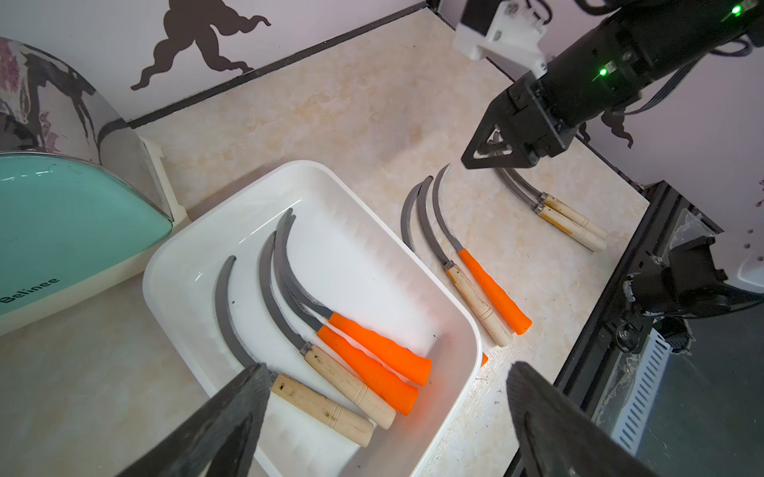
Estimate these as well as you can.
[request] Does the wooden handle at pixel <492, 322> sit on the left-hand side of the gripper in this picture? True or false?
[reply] false
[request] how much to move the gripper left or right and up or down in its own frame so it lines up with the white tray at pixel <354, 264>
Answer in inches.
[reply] 1.8 in left; 5.4 in down
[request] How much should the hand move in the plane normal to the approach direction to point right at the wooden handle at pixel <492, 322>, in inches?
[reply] 6.2 in right; 8.0 in down
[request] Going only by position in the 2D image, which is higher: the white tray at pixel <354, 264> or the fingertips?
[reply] the white tray at pixel <354, 264>
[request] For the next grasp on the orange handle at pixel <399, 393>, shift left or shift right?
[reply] right
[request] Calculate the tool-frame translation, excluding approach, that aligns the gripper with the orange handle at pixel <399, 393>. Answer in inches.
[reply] 0.7 in right; 9.0 in down
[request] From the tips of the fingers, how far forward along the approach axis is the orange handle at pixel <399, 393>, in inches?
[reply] around 5.7 in
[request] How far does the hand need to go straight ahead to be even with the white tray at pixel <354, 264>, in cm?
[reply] around 27.3 cm
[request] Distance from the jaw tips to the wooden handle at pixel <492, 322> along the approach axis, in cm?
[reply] around 22.8 cm
